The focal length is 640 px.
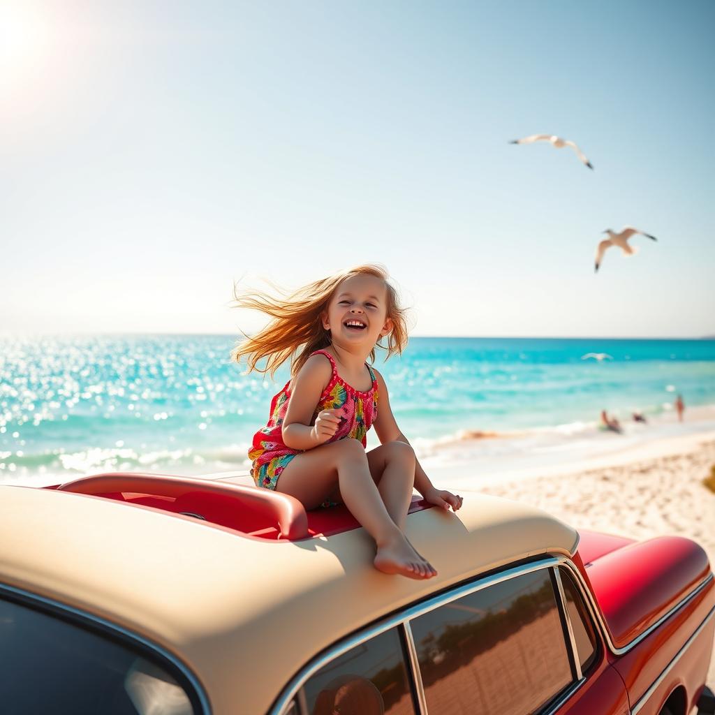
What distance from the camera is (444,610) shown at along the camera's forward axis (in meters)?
1.60

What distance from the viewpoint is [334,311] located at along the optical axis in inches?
102

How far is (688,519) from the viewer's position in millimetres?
8609

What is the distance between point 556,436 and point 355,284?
22.0m

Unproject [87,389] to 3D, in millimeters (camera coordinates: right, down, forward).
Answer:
(-16886, 2032, 40031)

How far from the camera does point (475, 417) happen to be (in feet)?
98.1

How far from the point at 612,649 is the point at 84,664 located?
1764mm

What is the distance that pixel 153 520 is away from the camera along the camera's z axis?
160cm

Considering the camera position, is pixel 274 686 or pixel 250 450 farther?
pixel 250 450

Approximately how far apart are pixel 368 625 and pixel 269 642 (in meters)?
0.28

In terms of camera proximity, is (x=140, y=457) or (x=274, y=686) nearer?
(x=274, y=686)

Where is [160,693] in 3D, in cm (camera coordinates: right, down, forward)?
(-35, 60, 115)

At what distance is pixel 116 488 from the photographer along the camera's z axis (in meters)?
2.21

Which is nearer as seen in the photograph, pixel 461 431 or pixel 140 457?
pixel 140 457

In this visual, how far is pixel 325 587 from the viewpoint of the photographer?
1.37m

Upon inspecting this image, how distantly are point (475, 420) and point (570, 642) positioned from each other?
27002 mm

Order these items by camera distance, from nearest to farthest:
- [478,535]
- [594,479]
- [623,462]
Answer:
[478,535] → [594,479] → [623,462]

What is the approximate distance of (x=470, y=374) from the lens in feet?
183

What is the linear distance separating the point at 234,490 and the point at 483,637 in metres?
0.81

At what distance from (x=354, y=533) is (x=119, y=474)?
98cm

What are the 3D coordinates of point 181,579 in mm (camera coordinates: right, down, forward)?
(-352, 445, 1283)

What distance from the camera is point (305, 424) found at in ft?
7.95

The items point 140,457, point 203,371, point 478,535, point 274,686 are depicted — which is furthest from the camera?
point 203,371
